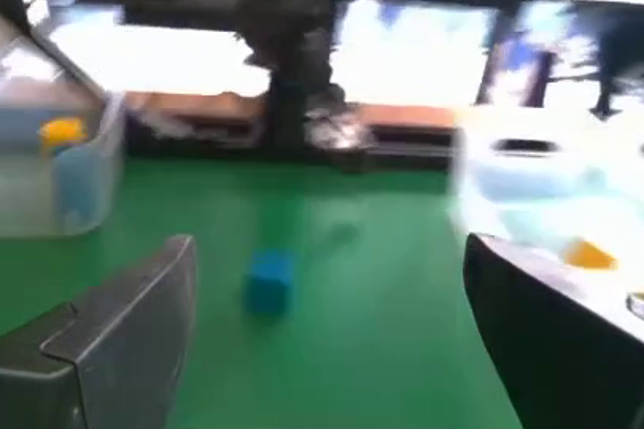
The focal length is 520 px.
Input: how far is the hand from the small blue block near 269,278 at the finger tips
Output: About 9.3 in from the small blue block near 269,278.
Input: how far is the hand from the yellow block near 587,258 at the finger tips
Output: About 13.6 in from the yellow block near 587,258.
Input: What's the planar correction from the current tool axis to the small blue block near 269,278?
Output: In the tool frame, pointing the fingers straight at the small blue block near 269,278 calls for a shift of 0.9 in left and 5.1 in down.
